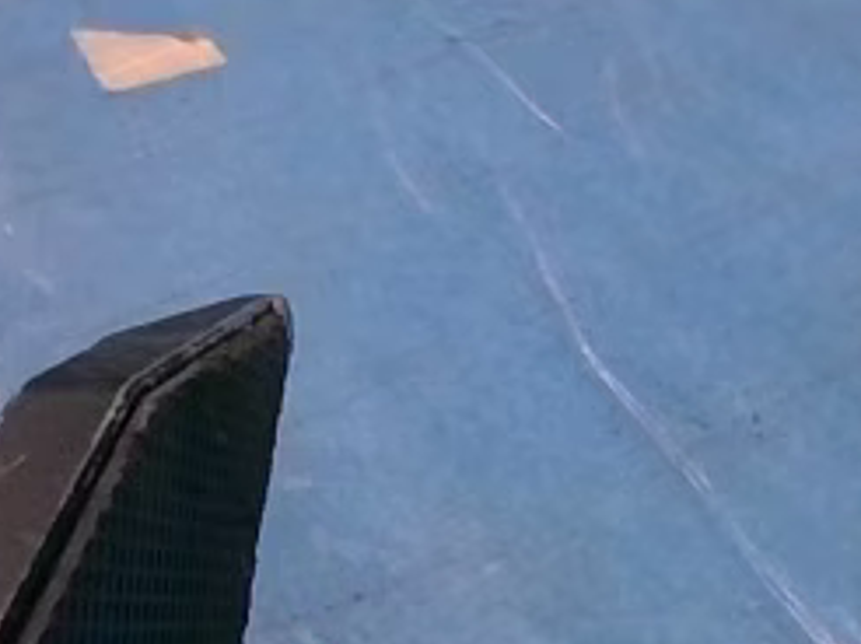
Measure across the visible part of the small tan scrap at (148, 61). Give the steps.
True span ≈ 3.2 cm
Edges: (85, 61), (225, 61)
Span in pixels = 225 − 85 = 140 px
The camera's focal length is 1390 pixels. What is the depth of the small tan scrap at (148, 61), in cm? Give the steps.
Depth = focal length × true span / span in pixels = 1390 × 3.2 / 140 = 31.8 cm
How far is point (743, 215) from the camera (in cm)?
26.2
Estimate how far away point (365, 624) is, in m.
0.191
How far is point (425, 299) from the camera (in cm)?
24.4
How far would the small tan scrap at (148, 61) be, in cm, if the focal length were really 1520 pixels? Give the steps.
Depth = focal length × true span / span in pixels = 1520 × 3.2 / 140 = 34.7 cm
